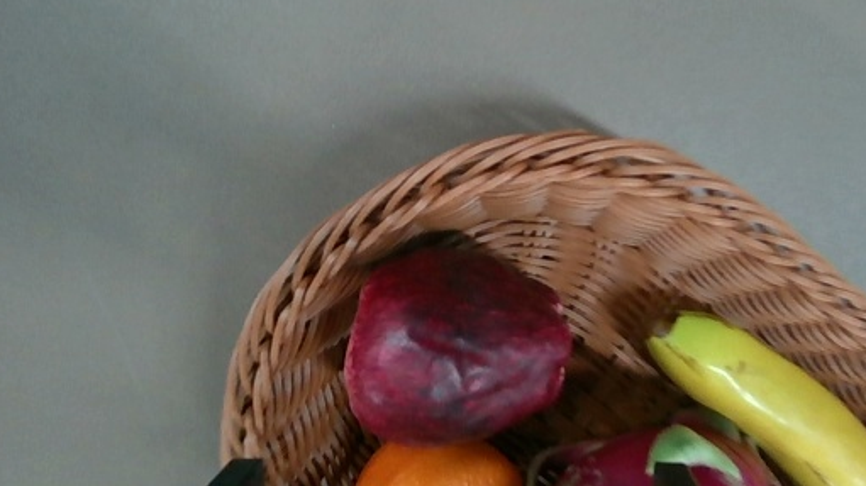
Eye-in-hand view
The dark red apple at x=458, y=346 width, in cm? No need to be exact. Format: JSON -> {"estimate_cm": 8}
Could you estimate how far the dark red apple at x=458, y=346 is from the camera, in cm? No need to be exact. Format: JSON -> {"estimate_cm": 22}
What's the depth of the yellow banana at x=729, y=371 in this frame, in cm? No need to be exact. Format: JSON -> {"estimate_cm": 26}
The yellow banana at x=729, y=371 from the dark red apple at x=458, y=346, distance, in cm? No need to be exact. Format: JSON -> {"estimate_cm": 12}
